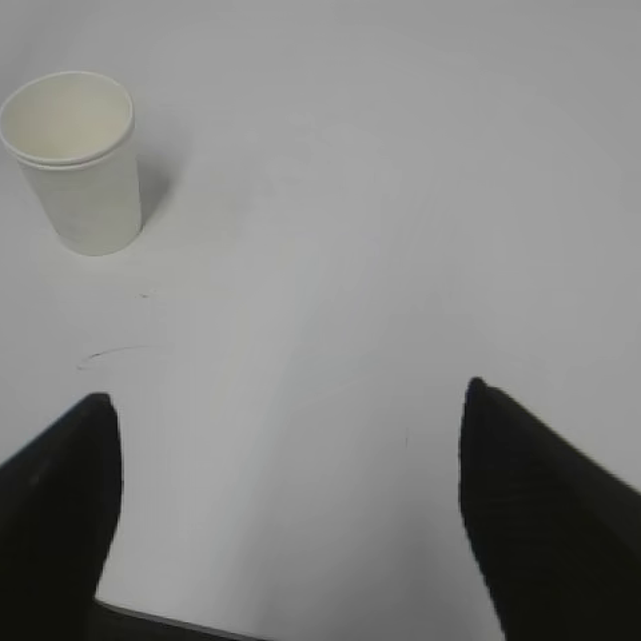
The cup at (75, 160): still ahead of the fingertips after they advance 50 cm in the direction they face? Answer yes or no. Answer: No
Need to know: does aligning with the cup at (75, 160) require a leftward move of the jaws? Answer yes or no. Answer: Yes
